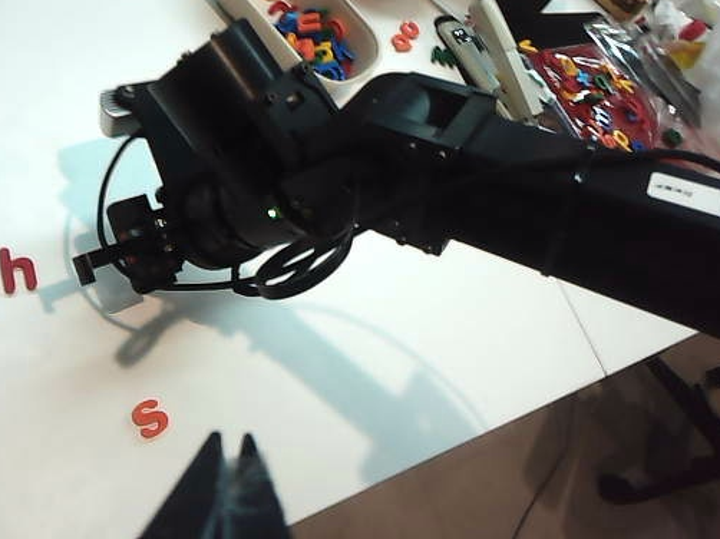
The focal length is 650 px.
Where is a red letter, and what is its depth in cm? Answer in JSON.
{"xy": [152, 420], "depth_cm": 43.7}
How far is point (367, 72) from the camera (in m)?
0.631
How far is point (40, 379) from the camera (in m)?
0.421
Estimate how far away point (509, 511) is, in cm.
132.0
